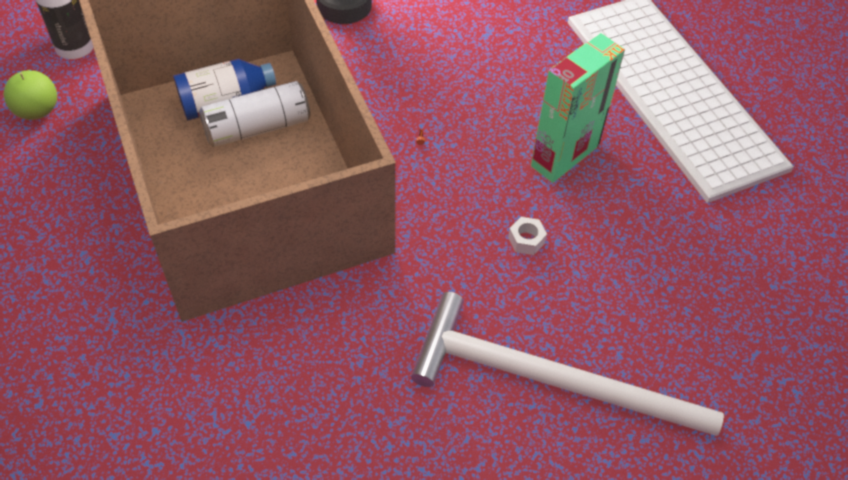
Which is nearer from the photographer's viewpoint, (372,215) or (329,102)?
(372,215)

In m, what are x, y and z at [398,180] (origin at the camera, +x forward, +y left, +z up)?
(1.195, 0.032, 0.075)

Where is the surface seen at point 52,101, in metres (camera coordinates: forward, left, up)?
(1.217, 0.480, 0.179)

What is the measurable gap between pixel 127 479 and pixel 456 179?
527mm

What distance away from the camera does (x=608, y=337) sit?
3.519ft

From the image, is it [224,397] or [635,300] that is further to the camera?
[635,300]

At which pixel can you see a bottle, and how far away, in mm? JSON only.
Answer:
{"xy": [220, 84], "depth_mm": 1205}

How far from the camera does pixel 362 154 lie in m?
1.09

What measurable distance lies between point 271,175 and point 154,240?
10.86 inches

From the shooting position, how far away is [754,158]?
1.21 meters

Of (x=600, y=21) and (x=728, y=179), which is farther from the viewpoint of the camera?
(x=600, y=21)

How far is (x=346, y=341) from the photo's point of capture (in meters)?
1.06

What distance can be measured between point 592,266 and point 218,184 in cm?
47.3

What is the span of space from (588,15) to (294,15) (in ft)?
1.40

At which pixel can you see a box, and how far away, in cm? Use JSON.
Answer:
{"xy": [576, 106], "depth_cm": 109.8}

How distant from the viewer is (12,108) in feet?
3.94

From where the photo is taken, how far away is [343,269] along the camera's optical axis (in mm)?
1114

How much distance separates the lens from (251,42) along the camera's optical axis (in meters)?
1.28

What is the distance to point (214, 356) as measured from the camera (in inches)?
41.14
